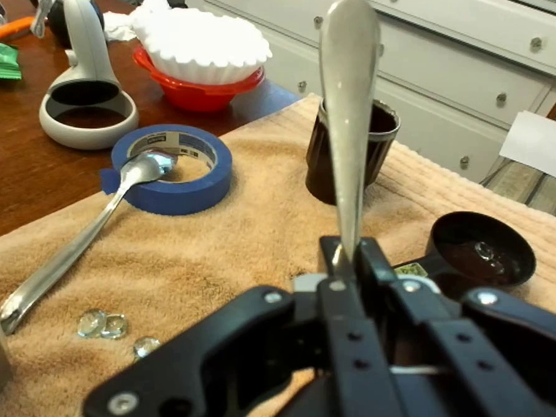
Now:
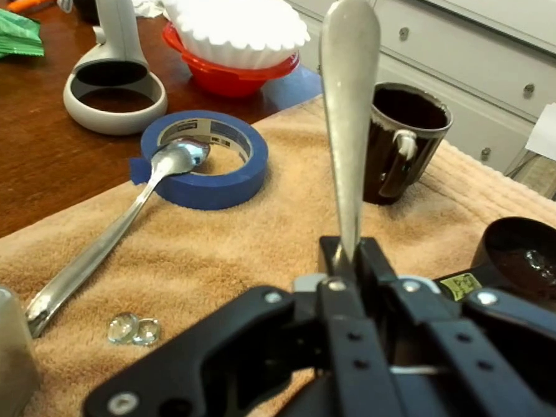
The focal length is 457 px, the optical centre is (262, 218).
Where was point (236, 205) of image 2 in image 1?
[203, 210]
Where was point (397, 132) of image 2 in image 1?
hidden
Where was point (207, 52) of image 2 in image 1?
[175, 70]
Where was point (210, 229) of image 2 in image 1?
[177, 233]
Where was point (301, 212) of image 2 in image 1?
[264, 215]
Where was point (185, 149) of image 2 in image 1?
[153, 159]
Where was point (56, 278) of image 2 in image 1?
[29, 280]
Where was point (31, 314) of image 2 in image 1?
[4, 313]
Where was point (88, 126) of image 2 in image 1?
[63, 142]
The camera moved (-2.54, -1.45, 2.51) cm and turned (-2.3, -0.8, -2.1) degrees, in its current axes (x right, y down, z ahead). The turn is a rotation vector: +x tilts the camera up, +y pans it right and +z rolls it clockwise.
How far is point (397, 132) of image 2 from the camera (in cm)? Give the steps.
Match in image 1: hidden, so can't triangulate
Depth ≈ 35.7 cm
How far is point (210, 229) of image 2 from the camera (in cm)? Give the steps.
Match in image 1: (177, 233)
Lens distortion: small
Corrected for the turn = (177, 233) rotated by (2.3, 0.8, 2.1) degrees = (183, 212)
Shift in x = 183 - 210 = -27 px
Pixels from centre = 183 - 262 = -79 px
Depth = (focal length · move right - pixels from centre · move ahead) / shift = (457 · (-2.54) - (-79) · 2.51) / (-27) = (-1160.78 - (-198.29)) / (-27) = -962.49 / (-27) = 35.6 cm
